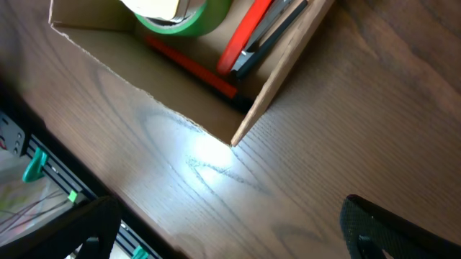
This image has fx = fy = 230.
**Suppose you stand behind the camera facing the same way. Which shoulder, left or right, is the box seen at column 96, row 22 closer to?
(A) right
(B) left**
(B)

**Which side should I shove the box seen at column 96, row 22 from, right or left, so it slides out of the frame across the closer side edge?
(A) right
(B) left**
(A)

